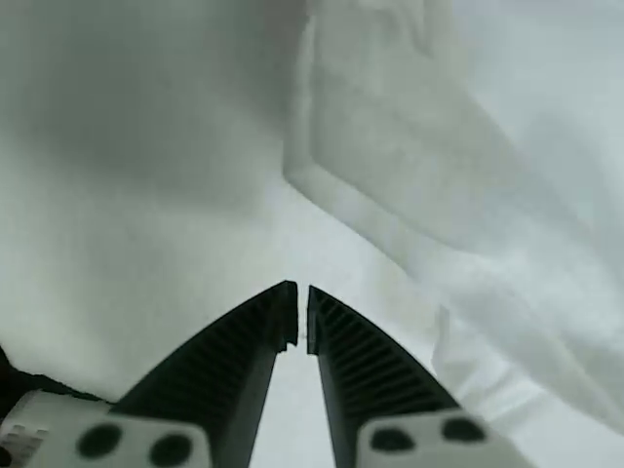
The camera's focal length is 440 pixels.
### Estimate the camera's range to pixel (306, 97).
4.8 inches

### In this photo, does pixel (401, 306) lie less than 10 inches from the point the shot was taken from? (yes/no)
yes

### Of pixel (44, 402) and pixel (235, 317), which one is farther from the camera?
pixel (44, 402)

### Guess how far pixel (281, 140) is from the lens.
5.1 inches

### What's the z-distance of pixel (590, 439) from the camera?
7.1 inches

